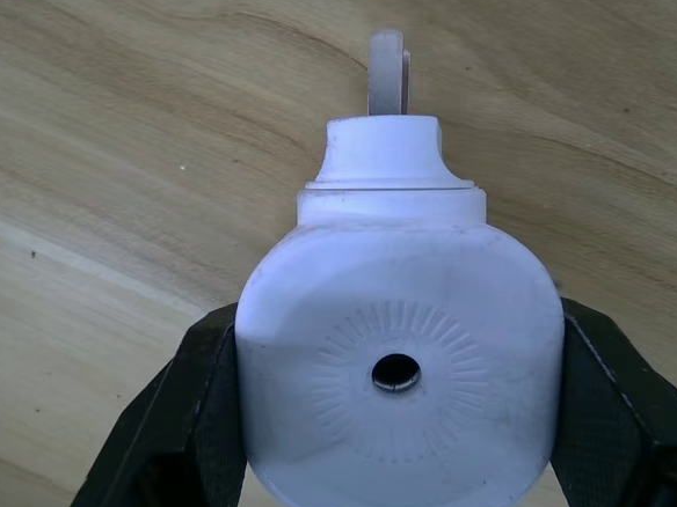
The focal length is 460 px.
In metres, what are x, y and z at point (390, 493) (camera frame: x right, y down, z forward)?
(0.009, 0.043, 0.080)

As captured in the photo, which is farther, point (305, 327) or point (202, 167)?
point (202, 167)

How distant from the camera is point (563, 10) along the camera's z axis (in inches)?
4.06

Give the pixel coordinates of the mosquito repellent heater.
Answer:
(395, 379)

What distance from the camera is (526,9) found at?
104mm

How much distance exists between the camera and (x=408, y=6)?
4.16 inches

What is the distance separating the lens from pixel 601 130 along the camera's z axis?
107mm

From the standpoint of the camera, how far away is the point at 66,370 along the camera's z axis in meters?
0.126

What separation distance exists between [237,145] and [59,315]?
68mm

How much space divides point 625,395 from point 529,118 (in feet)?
0.230

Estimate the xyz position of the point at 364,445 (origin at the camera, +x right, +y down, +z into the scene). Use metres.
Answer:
(0.005, 0.034, 0.079)

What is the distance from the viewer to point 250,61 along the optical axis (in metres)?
0.109

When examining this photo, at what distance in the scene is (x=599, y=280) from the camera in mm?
112

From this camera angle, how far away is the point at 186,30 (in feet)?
0.358

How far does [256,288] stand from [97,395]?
8.1cm

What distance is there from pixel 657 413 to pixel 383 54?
7.6cm

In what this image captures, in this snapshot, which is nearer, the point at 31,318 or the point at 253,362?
the point at 253,362
